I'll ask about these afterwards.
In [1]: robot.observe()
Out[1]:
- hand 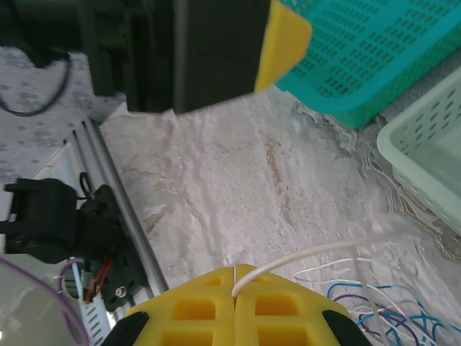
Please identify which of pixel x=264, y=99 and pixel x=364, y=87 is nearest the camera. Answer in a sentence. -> In the depth comparison of pixel x=264, y=99 and pixel x=364, y=87, the closer one is pixel x=364, y=87.
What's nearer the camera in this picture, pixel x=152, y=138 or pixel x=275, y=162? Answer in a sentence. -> Out of pixel x=152, y=138 and pixel x=275, y=162, closest to the camera is pixel x=275, y=162.
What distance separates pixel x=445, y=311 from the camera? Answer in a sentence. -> The range from the camera to pixel x=445, y=311 is 22.3 centimeters.
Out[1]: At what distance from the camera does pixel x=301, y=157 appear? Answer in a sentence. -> The distance from the camera to pixel x=301, y=157 is 33.4 centimeters.
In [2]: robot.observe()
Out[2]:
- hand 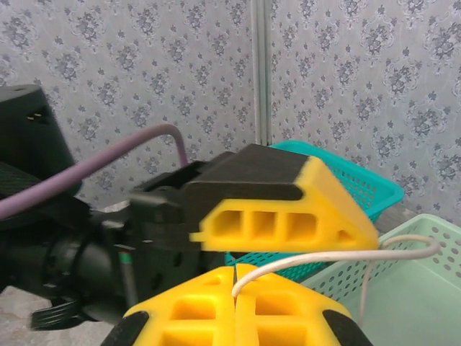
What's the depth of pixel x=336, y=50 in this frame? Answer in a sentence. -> In camera coordinates, pixel x=336, y=50 has a depth of 58.5 centimeters.
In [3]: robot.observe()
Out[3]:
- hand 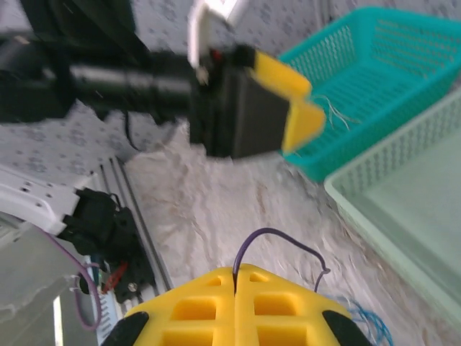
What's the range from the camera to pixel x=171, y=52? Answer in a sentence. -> The picture puts pixel x=171, y=52 at a depth of 23.1 centimeters.
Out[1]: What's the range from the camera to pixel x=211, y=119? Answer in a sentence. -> The camera is separated from pixel x=211, y=119 by 42.7 centimeters.
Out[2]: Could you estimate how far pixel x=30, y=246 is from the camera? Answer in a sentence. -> The camera sees pixel x=30, y=246 at a depth of 14.0 centimeters.
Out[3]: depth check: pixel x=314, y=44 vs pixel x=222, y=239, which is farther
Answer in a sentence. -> Looking at pixel x=314, y=44 and pixel x=222, y=239, the one further back is pixel x=314, y=44.
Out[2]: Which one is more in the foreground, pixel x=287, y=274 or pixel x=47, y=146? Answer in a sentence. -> Of the two, pixel x=287, y=274 and pixel x=47, y=146, the one nearest the camera is pixel x=47, y=146.
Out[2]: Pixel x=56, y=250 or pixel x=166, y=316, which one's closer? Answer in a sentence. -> In the depth comparison of pixel x=166, y=316 and pixel x=56, y=250, the closer one is pixel x=166, y=316.
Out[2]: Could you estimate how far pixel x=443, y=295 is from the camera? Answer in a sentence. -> Looking through the camera, pixel x=443, y=295 is about 37.2 centimeters away.
